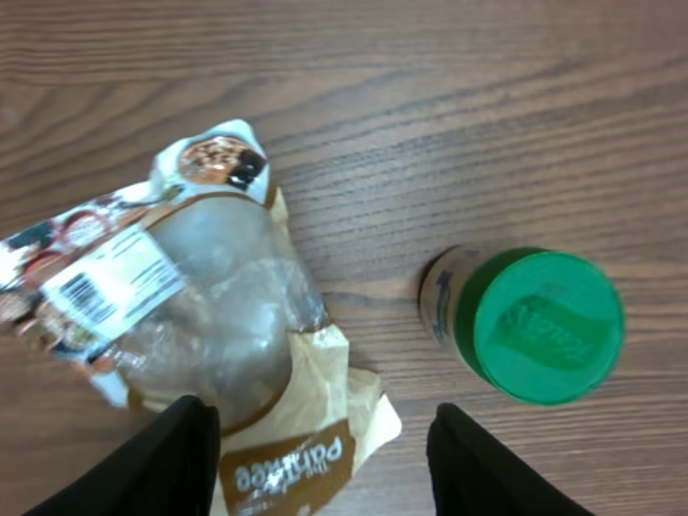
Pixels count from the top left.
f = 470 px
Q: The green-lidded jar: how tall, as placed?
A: ~0.085 m
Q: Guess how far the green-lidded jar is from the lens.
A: ~0.192 m
